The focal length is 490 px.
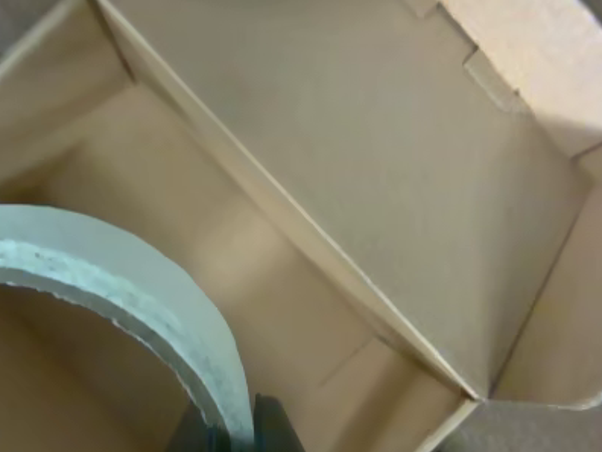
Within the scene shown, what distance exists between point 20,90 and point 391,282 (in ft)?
0.472

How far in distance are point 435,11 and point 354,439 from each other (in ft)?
0.598

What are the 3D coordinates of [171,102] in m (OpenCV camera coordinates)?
(-0.061, -0.057, 0.225)

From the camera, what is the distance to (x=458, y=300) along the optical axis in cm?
17.2

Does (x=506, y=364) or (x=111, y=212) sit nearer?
(x=506, y=364)

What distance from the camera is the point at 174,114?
0.247 m

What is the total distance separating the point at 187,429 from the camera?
7.4cm

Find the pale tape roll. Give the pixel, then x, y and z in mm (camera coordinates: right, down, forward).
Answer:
(60, 264), at (-34, 5, 66)

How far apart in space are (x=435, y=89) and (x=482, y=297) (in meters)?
0.080

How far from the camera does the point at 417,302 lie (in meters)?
0.167

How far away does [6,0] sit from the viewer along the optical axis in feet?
0.788

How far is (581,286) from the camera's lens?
0.575ft

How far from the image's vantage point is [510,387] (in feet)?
0.551

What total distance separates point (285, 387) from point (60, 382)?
115mm

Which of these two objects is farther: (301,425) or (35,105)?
(301,425)

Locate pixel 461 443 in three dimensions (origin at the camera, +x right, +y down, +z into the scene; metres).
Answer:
(0.087, 0.119, 0.279)

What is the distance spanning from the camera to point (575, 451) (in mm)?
289
